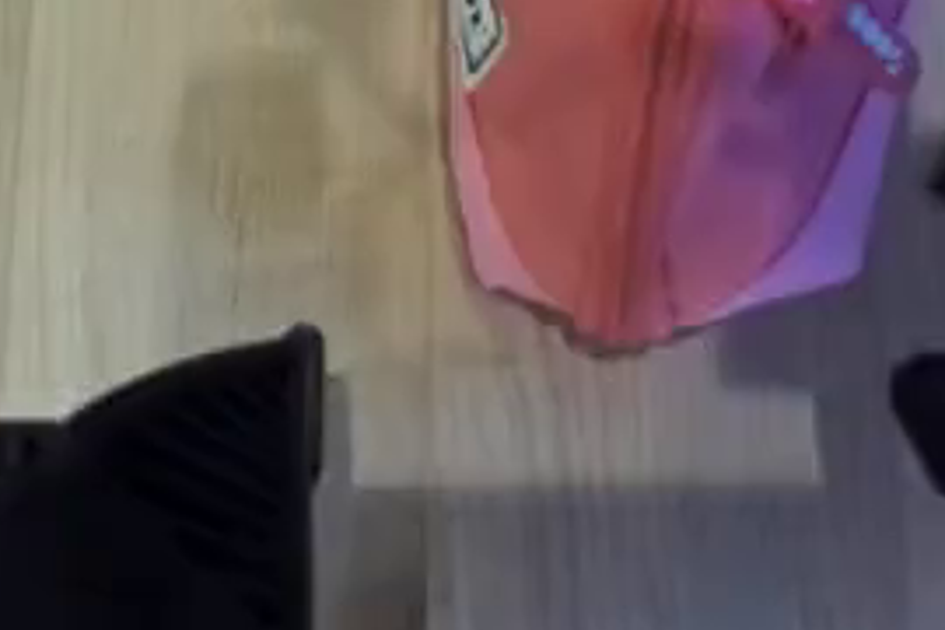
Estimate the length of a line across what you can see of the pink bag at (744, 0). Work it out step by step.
Physical size ≈ 7.9 cm
Edges: (453, 0), (904, 0)
Size in pixels = 904 - 453 = 451 px
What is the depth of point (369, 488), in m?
0.260
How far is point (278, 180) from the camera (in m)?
0.280
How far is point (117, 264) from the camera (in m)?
0.280
